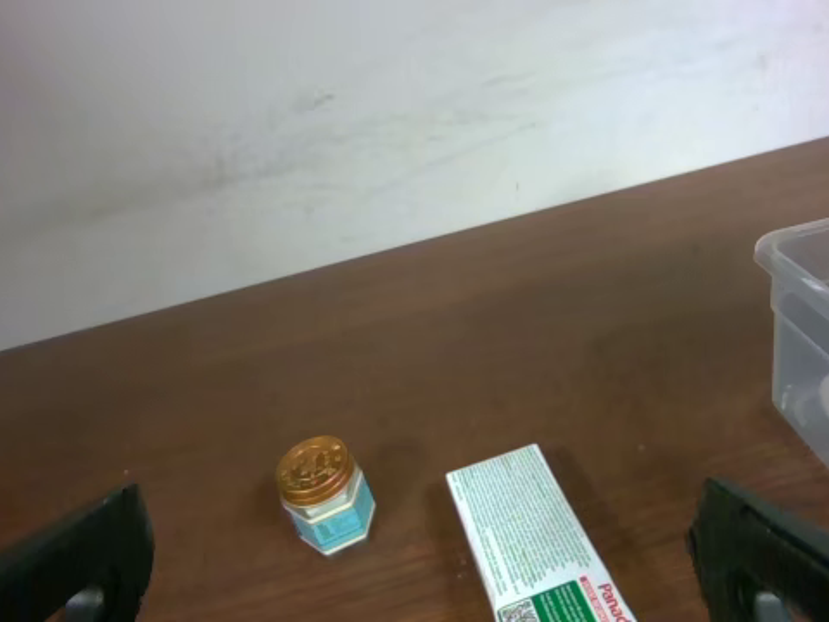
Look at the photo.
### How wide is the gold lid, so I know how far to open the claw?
3.8cm.

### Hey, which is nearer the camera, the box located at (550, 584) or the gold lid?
The box.

